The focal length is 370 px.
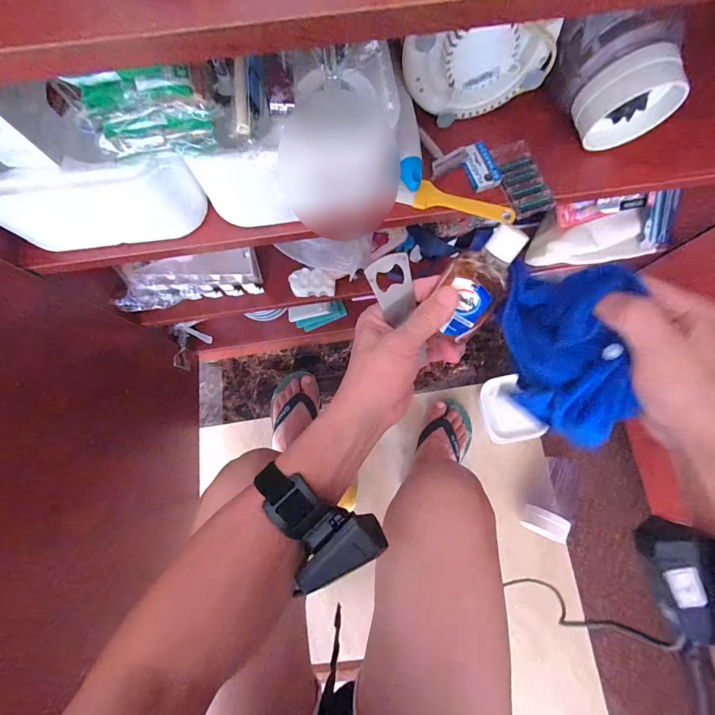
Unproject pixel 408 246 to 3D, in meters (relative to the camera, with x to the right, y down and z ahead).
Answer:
(0.081, -0.177, 0.583)

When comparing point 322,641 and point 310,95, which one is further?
point 322,641

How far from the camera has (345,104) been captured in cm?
31.4

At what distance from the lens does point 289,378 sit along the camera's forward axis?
0.866m

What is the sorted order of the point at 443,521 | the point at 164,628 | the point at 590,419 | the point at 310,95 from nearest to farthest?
the point at 164,628
the point at 590,419
the point at 310,95
the point at 443,521

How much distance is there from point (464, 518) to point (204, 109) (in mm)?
389

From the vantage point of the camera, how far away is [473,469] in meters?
0.856

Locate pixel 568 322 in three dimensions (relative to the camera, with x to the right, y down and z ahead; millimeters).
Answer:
(151, -25, 263)

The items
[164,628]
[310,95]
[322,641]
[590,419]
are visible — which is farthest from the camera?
[322,641]

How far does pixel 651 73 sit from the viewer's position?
0.331 meters

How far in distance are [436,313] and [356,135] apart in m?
0.185

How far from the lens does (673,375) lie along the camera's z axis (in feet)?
0.736

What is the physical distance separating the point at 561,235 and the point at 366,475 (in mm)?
568

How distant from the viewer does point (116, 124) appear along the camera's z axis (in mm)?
262

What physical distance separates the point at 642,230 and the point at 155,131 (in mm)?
679

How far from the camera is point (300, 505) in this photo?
10.56 inches

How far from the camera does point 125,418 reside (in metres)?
0.634

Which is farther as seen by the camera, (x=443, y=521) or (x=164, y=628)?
(x=443, y=521)

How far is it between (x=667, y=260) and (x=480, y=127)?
0.425 metres

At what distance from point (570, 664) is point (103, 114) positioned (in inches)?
44.69

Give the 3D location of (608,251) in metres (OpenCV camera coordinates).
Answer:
(0.395, -0.166, 0.576)

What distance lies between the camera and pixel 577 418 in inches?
10.85

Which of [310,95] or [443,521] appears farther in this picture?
[443,521]
